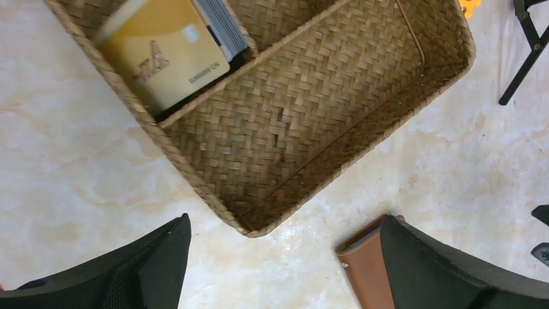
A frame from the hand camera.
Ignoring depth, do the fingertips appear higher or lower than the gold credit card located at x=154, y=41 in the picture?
Lower.

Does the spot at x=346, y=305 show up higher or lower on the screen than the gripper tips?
Lower.

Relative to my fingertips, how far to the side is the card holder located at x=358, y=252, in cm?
7.3 centimeters right.

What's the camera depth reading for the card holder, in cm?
32.3 centimeters.

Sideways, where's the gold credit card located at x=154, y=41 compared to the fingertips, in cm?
7.8 centimeters left.

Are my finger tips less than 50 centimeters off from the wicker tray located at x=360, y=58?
Yes.

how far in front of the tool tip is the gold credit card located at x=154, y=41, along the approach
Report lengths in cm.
10.6 centimeters.

